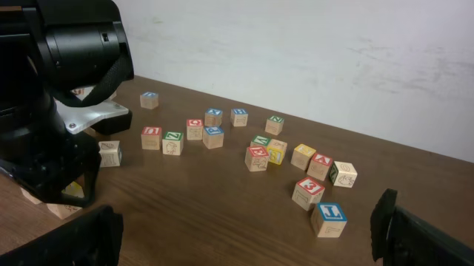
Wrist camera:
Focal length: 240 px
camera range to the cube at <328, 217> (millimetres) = 290
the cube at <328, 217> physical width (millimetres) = 45
